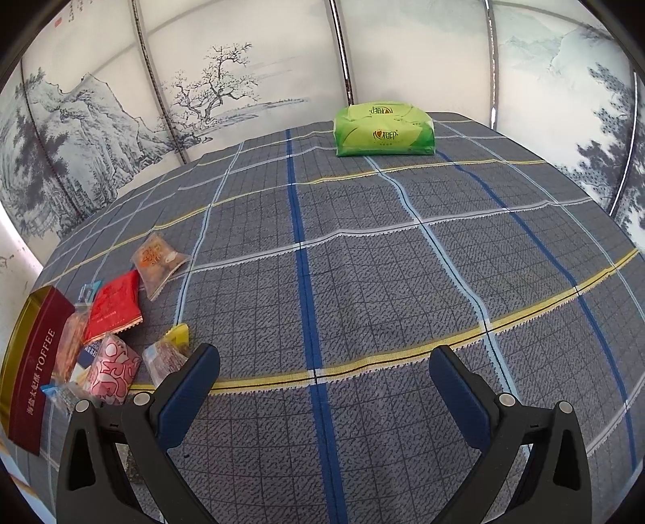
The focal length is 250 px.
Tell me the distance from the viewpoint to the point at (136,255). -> 22.0 cm.
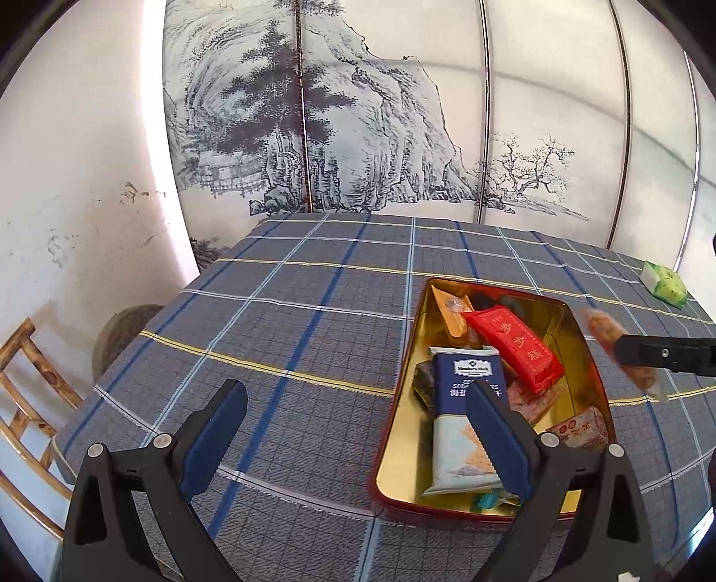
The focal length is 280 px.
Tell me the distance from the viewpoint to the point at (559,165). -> 55.5 cm.
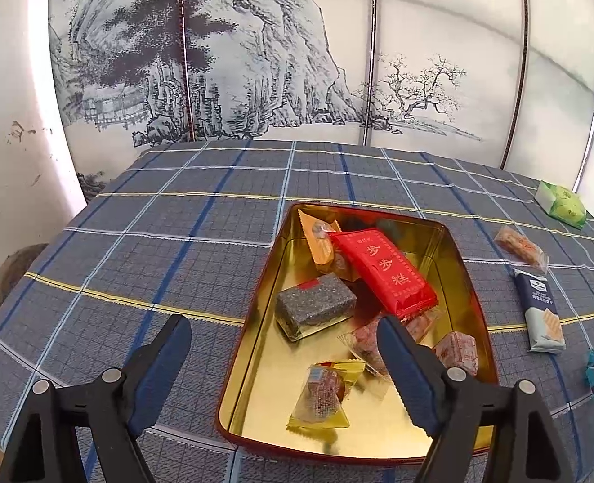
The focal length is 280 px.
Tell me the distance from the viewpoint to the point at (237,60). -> 59.5 cm.
